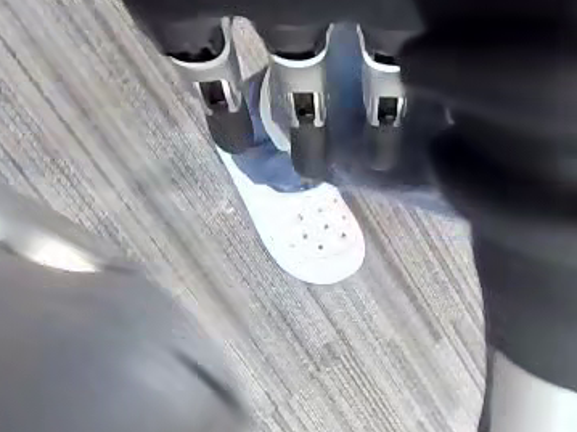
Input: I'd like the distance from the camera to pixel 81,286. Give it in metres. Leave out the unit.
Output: 0.210
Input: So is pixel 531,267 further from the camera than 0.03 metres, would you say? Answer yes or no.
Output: yes
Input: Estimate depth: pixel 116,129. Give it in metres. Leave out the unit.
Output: 0.479
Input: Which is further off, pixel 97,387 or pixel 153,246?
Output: pixel 153,246
